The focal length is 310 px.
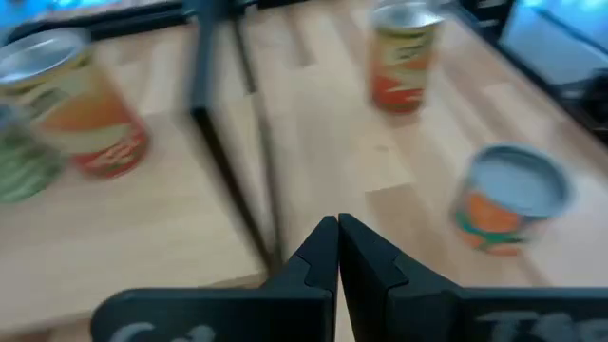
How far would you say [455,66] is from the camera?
394 millimetres

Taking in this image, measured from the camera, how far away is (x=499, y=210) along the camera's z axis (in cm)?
20.5

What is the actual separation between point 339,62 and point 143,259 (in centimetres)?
34.3

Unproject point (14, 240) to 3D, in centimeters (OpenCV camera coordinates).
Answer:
(-22.6, 5.1, 23.6)

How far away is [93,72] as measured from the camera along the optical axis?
221 mm

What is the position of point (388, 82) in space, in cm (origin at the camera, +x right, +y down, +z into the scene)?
(8.5, -9.7, 32.3)

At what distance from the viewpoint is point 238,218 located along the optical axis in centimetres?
14.2

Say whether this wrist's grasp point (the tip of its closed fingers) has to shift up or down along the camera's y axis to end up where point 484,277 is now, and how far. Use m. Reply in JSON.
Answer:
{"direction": "down", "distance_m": 0.058}

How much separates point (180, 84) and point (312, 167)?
0.248 meters

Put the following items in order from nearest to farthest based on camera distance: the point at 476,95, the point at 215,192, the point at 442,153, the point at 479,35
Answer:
the point at 215,192 → the point at 442,153 → the point at 476,95 → the point at 479,35

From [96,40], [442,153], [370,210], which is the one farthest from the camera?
[96,40]

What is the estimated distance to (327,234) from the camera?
0.287 ft

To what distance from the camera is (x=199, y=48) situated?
0.382ft

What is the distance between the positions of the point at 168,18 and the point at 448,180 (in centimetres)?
54.3

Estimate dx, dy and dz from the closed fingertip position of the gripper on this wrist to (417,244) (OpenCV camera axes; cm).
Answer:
(8.0, 3.8, 14.1)

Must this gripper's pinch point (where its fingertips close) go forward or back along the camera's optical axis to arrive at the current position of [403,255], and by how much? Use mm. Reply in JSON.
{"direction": "back", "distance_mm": 36}

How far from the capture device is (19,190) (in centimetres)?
25.4

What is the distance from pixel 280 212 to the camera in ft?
0.913

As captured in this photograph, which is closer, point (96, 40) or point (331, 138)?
point (331, 138)

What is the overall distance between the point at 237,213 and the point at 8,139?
8.98 inches

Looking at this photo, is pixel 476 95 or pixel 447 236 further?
pixel 476 95

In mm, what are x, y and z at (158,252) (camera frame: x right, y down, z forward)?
(-106, 55, 218)

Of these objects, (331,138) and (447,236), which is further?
(331,138)

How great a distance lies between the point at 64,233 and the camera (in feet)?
0.774

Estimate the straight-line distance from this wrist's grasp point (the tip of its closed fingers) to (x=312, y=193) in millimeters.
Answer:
185

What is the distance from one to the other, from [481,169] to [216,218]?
19.8 cm

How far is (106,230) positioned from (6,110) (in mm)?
131
